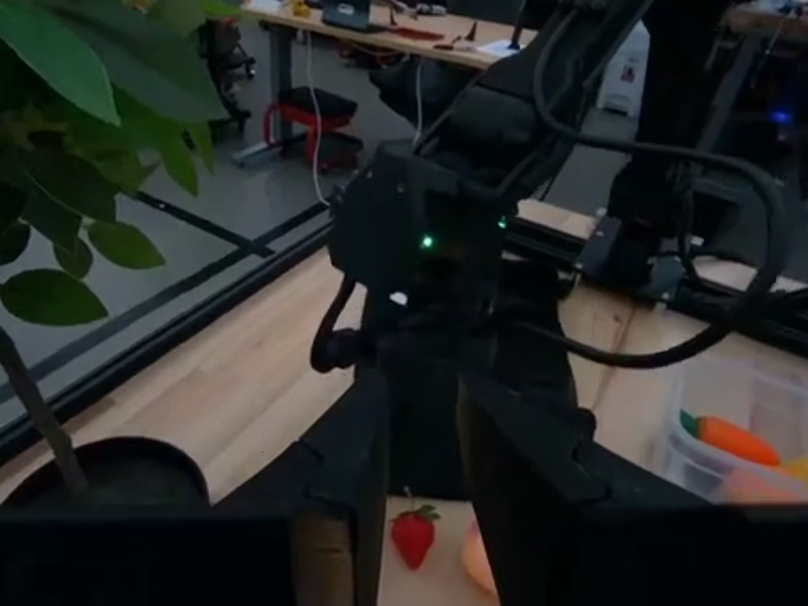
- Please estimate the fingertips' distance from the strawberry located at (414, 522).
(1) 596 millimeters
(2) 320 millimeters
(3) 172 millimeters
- (2) 320 millimeters
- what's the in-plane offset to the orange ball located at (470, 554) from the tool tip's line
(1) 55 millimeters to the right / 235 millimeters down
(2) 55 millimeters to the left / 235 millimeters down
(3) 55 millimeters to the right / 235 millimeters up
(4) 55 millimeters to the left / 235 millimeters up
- (1) 55 millimeters to the right / 235 millimeters down
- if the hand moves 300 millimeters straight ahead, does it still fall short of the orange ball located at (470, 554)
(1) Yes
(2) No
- (2) No
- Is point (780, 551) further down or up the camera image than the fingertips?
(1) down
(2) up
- (1) down
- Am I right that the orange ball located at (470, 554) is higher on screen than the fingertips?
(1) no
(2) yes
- (1) no
